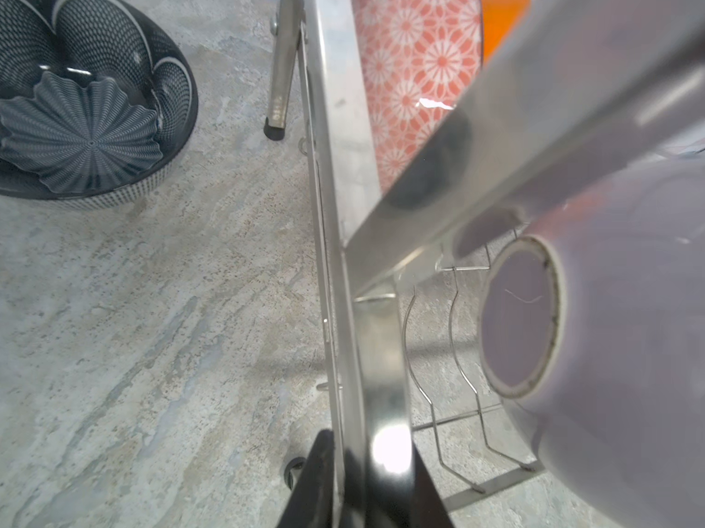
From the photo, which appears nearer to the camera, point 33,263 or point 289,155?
point 33,263

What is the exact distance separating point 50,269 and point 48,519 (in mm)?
113

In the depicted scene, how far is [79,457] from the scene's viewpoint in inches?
6.22

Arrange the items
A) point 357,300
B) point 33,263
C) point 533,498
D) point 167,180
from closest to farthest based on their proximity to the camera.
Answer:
point 357,300, point 33,263, point 167,180, point 533,498

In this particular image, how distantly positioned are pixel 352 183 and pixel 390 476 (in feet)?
0.20

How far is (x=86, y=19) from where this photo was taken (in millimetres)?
176

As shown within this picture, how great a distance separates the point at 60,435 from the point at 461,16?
0.25 metres

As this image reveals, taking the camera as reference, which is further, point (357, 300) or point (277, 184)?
point (277, 184)

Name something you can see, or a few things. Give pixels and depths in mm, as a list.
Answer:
- dark blue bowl (53,95): 186 mm

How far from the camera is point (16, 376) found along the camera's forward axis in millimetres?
160

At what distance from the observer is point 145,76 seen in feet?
0.63

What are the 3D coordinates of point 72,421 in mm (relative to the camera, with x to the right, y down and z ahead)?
(-139, 73, 161)

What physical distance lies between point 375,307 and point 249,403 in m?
0.16

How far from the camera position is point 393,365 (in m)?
0.07

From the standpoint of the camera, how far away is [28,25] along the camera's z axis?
0.556 feet

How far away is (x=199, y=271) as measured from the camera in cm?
20.2

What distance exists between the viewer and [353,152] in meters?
0.08

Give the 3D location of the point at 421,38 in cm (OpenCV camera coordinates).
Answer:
(2.7, -8.1, 11.9)
